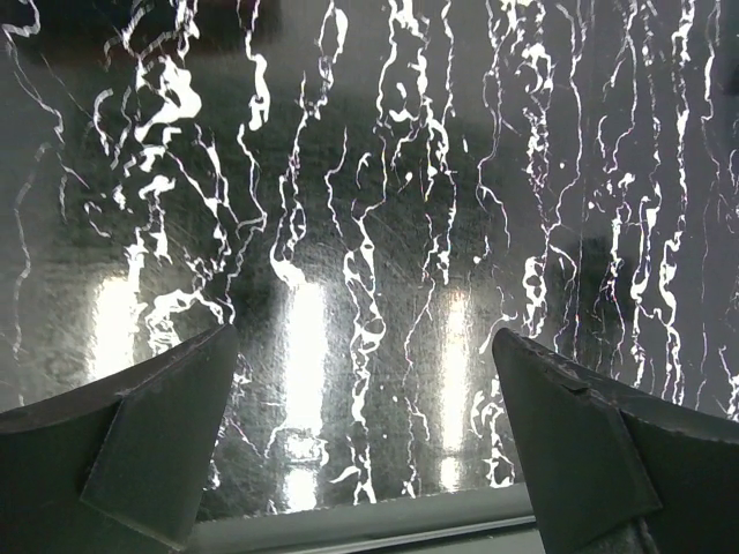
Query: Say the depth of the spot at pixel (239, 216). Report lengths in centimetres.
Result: 31.2 centimetres or so.
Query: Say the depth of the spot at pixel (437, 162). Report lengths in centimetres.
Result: 36.4 centimetres or so.
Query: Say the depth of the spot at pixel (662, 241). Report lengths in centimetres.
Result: 45.4 centimetres or so.
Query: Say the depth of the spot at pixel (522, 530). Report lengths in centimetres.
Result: 39.9 centimetres or so.
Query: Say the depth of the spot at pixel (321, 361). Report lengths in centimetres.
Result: 33.3 centimetres or so.
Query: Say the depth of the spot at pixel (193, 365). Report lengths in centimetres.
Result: 11.1 centimetres or so.
